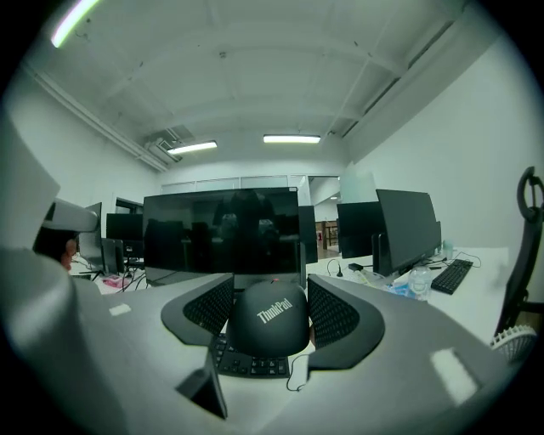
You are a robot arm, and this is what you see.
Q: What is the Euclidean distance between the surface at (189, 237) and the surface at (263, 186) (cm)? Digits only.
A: 271.1
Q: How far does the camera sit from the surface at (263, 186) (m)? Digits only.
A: 2.998
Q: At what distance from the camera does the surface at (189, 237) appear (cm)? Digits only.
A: 38.6
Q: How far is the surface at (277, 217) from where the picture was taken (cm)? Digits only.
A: 40.1
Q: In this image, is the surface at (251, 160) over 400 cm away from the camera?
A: no
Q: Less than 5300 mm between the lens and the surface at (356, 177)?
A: yes
